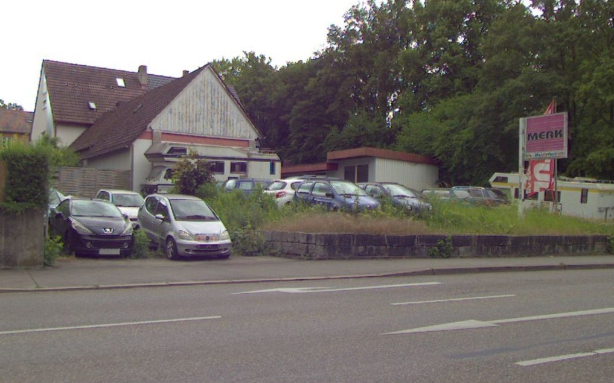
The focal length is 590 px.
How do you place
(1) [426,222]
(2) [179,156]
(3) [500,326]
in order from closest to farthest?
1. (3) [500,326]
2. (1) [426,222]
3. (2) [179,156]

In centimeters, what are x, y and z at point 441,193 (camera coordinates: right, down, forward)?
(452, 8, 2100)

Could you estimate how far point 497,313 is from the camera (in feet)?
28.4

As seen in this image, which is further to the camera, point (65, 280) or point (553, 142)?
point (553, 142)

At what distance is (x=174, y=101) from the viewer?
3139 centimetres

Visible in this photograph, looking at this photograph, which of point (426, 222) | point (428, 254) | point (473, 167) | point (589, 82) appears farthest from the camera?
point (473, 167)

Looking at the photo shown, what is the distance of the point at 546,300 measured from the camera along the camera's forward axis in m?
10.1

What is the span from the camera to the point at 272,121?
212 feet

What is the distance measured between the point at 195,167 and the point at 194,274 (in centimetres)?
1242

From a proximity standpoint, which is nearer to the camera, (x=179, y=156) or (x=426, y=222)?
(x=426, y=222)

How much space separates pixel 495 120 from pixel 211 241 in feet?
96.6

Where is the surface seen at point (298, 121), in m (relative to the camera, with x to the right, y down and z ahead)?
(-0.97, -6.69, 59.79)

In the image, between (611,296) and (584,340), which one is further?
(611,296)

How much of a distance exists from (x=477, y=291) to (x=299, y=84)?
5271 centimetres

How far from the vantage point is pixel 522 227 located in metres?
20.0

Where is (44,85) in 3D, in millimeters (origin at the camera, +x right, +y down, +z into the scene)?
(-21226, -8258, 46347)

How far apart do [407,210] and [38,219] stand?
11.4m

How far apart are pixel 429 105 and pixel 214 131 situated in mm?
19846

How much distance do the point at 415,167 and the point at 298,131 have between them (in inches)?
737

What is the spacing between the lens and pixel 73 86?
47.7 meters

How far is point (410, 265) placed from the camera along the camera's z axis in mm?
14281

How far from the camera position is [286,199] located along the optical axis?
798 inches

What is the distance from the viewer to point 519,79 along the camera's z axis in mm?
36987
